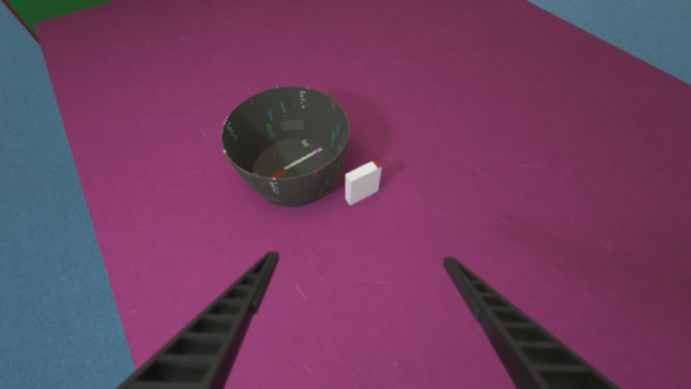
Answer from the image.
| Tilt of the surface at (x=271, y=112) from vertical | 10° |
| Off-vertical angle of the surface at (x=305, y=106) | 9° |
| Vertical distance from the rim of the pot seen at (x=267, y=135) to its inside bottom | 7.8 cm |
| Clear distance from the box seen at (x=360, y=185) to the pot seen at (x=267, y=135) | 1.1 cm |
